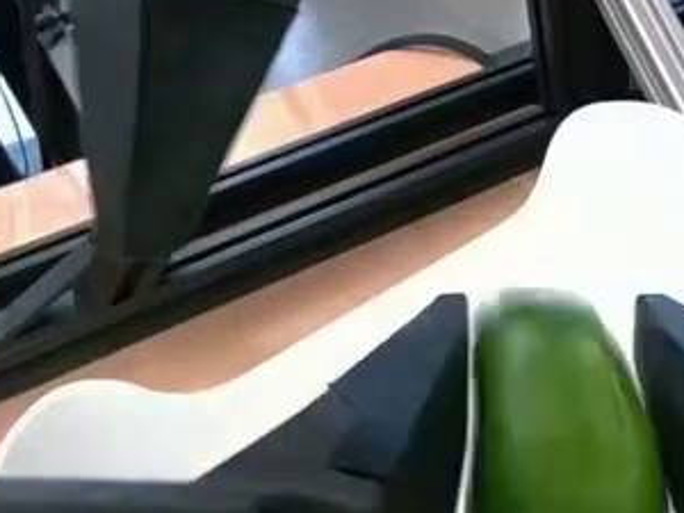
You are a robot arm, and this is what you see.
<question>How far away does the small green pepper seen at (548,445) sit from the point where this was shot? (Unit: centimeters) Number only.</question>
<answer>8.5</answer>
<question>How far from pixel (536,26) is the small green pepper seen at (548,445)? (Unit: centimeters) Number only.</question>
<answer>27.5</answer>
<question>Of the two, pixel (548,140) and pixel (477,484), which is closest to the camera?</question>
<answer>pixel (477,484)</answer>
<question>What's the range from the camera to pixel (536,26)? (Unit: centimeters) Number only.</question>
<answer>32.0</answer>
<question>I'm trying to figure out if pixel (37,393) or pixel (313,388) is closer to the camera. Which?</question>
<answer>pixel (313,388)</answer>
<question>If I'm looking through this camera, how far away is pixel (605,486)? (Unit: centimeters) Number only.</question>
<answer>8.3</answer>
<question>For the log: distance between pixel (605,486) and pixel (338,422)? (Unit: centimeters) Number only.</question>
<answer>3.5</answer>
